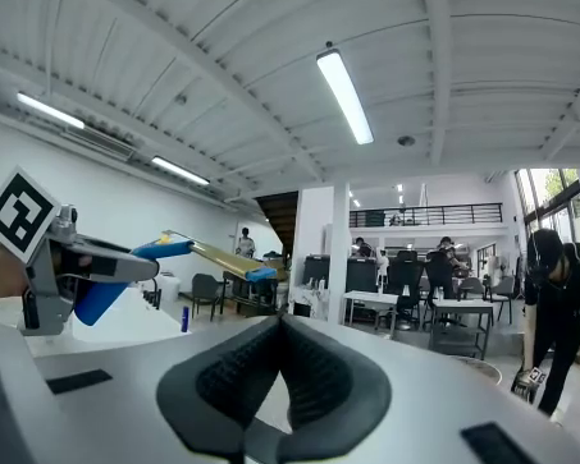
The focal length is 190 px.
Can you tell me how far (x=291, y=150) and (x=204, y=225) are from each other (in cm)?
371.1

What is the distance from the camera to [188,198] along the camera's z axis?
4.89 metres

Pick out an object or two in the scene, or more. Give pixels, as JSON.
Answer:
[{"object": "squeegee", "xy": [213, 255]}]

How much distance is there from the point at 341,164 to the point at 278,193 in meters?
1.77

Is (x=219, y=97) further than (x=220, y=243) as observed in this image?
No

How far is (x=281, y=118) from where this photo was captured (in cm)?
237.8

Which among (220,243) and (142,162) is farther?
(220,243)

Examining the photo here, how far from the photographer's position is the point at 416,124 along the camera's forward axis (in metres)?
2.12

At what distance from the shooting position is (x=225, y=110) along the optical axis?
2253 mm

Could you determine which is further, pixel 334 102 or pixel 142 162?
pixel 142 162

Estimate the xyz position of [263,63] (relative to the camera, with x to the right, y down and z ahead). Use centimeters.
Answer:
(-25.6, -170.6, 154.2)

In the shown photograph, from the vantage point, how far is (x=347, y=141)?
2.74m

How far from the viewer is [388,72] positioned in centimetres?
147.6

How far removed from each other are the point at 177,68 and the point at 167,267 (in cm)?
441.7

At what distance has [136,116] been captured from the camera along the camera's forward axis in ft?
7.38

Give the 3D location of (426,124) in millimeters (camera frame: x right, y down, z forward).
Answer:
(1850, -1399, 2072)

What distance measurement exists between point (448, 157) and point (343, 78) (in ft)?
8.38

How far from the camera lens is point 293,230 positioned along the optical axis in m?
5.46
